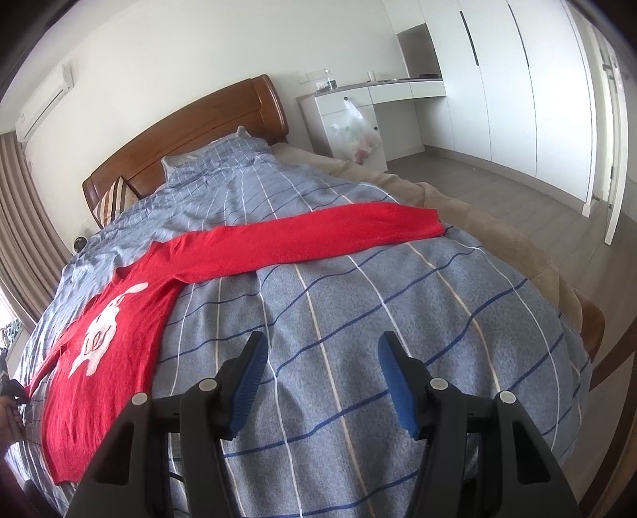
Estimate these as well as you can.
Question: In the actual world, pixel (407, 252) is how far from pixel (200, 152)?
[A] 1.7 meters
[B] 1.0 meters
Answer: A

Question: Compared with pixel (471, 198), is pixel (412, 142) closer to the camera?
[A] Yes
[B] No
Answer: B

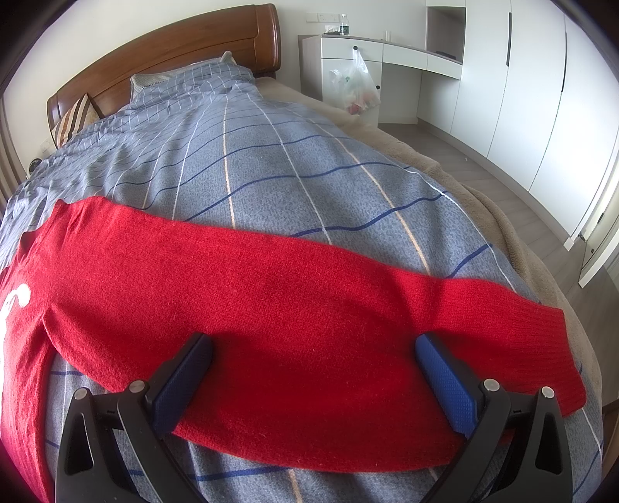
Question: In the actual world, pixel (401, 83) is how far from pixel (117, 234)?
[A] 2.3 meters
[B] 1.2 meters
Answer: A

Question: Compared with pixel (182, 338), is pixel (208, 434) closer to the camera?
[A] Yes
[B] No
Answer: A

